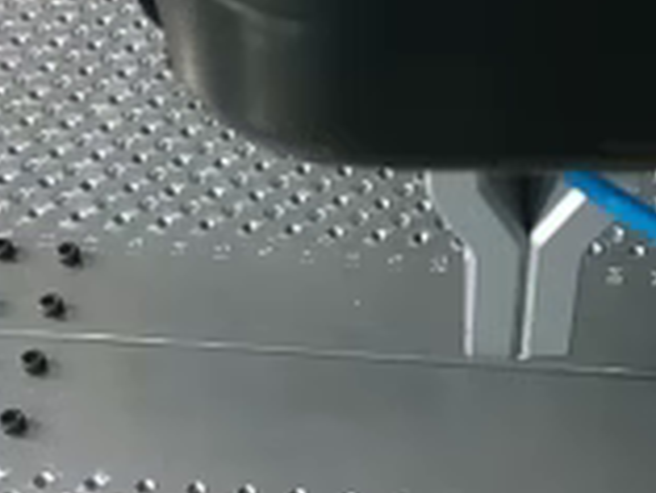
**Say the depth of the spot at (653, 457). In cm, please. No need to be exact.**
50 cm

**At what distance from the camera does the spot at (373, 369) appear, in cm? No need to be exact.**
54 cm

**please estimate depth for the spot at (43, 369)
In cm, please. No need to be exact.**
54 cm

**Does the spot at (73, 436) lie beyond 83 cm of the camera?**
no

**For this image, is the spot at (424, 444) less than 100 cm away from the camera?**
yes

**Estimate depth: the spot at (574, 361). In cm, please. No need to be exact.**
54 cm

